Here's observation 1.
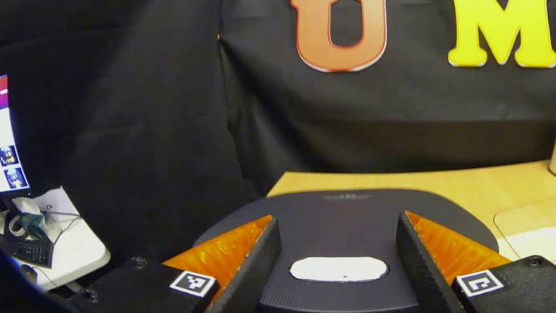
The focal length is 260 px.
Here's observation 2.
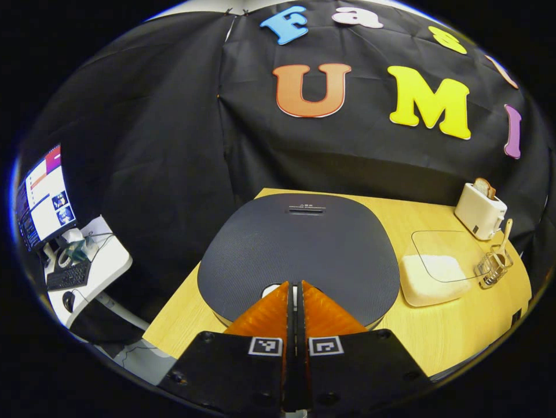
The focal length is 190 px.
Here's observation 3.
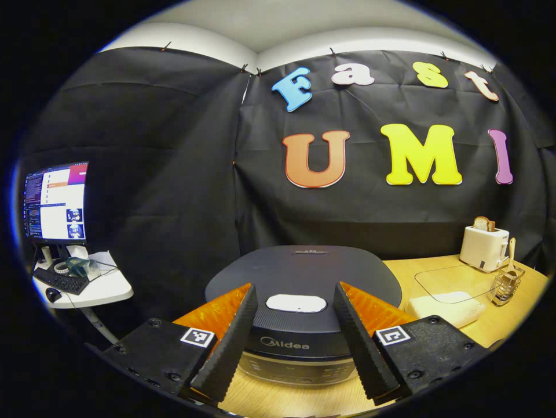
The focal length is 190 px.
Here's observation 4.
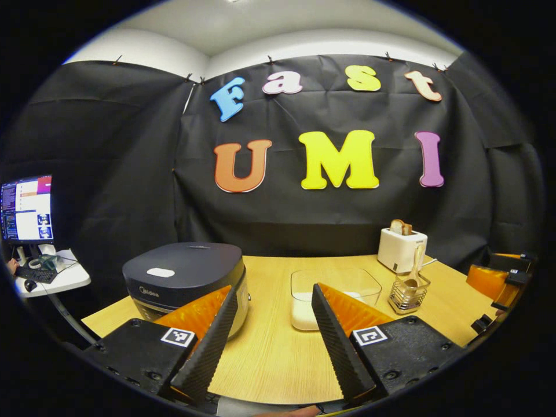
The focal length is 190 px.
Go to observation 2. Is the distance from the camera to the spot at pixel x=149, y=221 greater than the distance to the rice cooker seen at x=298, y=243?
yep
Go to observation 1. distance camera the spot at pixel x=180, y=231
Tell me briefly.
Estimated at 85.4 cm.
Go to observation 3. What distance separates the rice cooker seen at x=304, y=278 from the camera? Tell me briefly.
About 17.2 cm from the camera.
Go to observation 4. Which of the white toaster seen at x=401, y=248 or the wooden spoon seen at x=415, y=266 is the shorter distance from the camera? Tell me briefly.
The wooden spoon is the nearer one.
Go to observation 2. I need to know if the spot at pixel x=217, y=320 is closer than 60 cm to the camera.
yep
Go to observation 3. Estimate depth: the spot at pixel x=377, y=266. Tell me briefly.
18.2 cm from the camera.
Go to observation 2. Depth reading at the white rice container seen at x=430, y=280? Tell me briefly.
Depth: 21.1 cm.
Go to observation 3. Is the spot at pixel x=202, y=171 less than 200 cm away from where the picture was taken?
yep
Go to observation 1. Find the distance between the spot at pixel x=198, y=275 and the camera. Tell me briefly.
Looks like 8.4 cm.
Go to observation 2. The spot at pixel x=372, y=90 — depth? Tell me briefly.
44.5 cm from the camera.
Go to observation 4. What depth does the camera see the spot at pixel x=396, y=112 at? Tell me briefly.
That's 58.6 cm.
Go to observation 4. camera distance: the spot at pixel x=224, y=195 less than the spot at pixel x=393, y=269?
nope
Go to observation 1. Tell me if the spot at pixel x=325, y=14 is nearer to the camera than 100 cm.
yep
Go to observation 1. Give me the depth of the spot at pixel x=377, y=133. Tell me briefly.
About 64.5 cm from the camera.
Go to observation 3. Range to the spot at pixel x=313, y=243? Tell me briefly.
It's 74.4 cm away.
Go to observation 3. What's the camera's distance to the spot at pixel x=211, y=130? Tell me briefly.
About 80.3 cm from the camera.
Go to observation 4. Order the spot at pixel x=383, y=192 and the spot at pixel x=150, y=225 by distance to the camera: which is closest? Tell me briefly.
The spot at pixel x=383, y=192 sits closer.
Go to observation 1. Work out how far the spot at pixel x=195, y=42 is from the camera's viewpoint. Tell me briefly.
It's 70.4 cm away.
